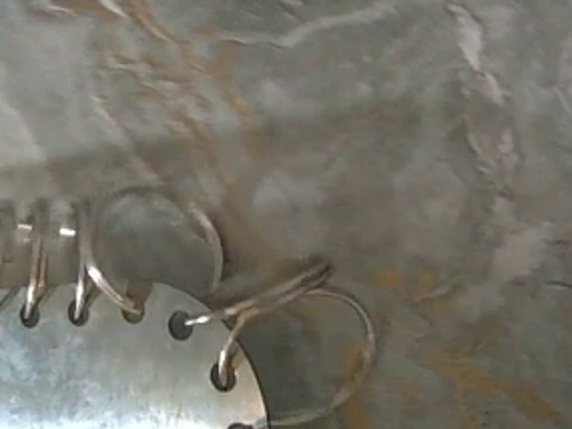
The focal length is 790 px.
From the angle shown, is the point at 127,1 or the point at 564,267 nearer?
the point at 564,267

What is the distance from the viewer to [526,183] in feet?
0.364

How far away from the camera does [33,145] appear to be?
14.2 centimetres

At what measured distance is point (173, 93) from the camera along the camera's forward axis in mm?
133

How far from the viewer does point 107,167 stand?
0.136 metres

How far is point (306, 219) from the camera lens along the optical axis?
122 mm

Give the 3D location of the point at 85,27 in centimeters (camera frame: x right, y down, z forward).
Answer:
(-3.7, -3.4, 14.2)

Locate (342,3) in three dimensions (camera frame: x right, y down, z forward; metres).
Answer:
(0.009, -0.033, 0.124)

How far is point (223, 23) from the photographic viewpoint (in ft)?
0.432

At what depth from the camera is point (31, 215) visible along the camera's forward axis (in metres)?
0.140

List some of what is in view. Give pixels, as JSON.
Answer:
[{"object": "keyring", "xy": [33, 277]}]

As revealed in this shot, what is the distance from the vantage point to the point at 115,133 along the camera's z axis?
5.37 inches

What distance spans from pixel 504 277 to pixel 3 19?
105 mm

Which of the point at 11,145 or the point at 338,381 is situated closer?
the point at 338,381

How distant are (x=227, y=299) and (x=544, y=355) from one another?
48 millimetres

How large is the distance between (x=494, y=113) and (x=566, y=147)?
0.011 meters

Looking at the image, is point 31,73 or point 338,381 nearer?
point 338,381

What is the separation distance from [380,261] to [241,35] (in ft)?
0.146
